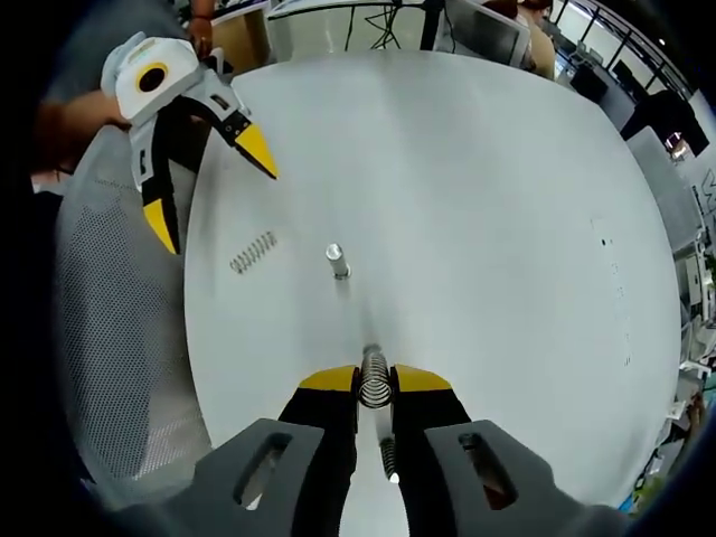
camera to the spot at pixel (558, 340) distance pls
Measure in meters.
0.195
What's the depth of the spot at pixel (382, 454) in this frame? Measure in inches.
6.3
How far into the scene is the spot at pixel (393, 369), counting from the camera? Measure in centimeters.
11.0
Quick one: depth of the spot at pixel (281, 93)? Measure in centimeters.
29.6
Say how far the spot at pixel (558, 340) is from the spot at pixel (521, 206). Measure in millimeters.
168
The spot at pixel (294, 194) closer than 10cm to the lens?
No
